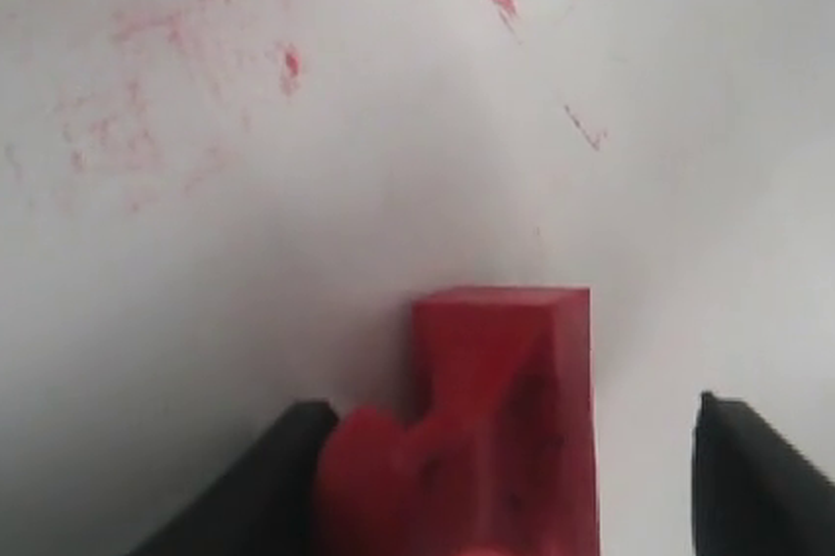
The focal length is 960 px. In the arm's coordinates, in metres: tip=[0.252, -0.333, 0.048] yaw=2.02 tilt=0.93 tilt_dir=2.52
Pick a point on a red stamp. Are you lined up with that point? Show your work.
Red stamp: at (502, 463)
Where the gripper would land if lowered vertically: (503, 467)
Offset right in the image ≈ 0.001 m
Offset up in the image ≈ 0.000 m
Image right, in the arm's axes = (cos(yaw), sin(yaw)) = (cos(2.02), sin(2.02)) = (-0.434, 0.901)
Image up, in the arm's axes = (-sin(yaw), cos(yaw)) = (-0.901, -0.434)
Move = offset right × image right + offset up × image up = 0.001 × (-0.434, 0.901) + 0.000 × (-0.901, -0.434) = (0.000, 0.001) m
Target = tip + move = (0.252, -0.333) + (0.000, 0.001) = (0.252, -0.332) m
Length of the move = √(0.000² + 0.001²) = 0.001 m
Lined up (within 0.02 m)? 0.001 < 0.02, so yes
